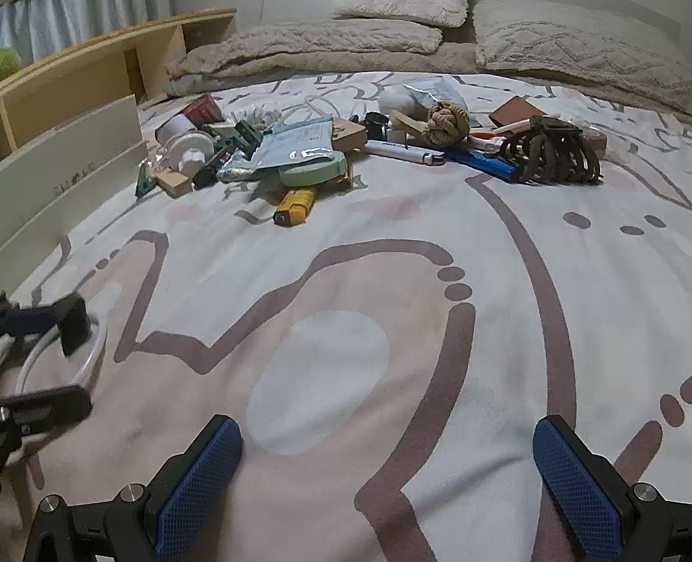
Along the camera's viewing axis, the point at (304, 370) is 12.2 centimeters out.
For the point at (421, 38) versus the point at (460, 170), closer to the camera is the point at (460, 170).
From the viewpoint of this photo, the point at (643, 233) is 16.6 centimeters away.
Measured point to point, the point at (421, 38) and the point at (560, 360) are 88.7 centimeters apart.
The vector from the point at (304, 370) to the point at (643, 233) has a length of 22.5 centimeters.
